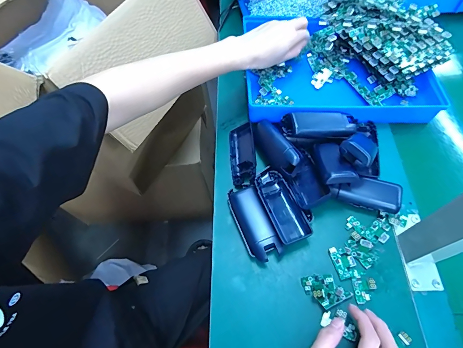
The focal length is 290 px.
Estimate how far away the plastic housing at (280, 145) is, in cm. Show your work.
Opposite edges: (255, 126), (295, 168)
Real size ~ 8.6 cm
Apparent size = sqrt((295 - 255)**2 + (168 - 126)**2) = 58 px
Depth = focal length * real size / apparent size = 290 * 8.6 / 58 = 43.0 cm
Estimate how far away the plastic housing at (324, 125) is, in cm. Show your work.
Opposite edges: (280, 124), (357, 124)
Real size ~ 11.8 cm
Apparent size = 357 - 280 = 77 px
Depth = focal length * real size / apparent size = 290 * 11.8 / 77 = 44.4 cm
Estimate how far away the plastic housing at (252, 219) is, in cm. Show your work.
Opposite edges: (231, 189), (267, 261)
Real size ~ 11.2 cm
Apparent size = sqrt((267 - 231)**2 + (261 - 189)**2) = 80 px
Depth = focal length * real size / apparent size = 290 * 11.2 / 80 = 40.6 cm
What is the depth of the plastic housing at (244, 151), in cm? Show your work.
Opposite edges: (240, 125), (246, 187)
Real size ~ 9.8 cm
Apparent size = sqrt((246 - 240)**2 + (187 - 125)**2) = 62 px
Depth = focal length * real size / apparent size = 290 * 9.8 / 62 = 45.8 cm
